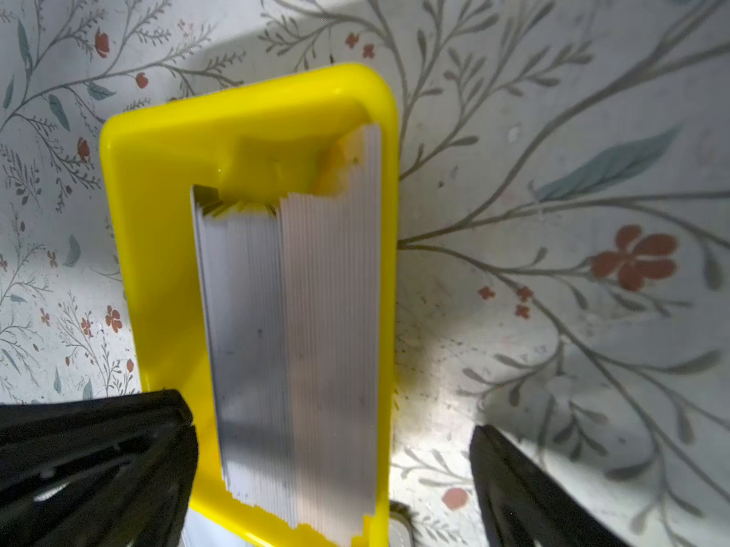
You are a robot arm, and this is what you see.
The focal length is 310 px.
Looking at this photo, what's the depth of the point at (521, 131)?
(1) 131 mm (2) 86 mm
(2) 86 mm
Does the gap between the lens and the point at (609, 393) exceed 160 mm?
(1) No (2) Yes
(1) No
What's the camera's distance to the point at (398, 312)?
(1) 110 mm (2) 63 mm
(1) 110 mm
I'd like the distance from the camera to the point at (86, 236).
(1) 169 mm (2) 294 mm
(1) 169 mm
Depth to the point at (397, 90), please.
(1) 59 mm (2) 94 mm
(2) 94 mm
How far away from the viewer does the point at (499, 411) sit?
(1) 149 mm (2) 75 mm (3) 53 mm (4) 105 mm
(4) 105 mm
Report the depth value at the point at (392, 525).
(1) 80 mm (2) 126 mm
(2) 126 mm
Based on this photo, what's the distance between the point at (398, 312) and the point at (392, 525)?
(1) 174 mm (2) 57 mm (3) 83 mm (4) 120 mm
(3) 83 mm
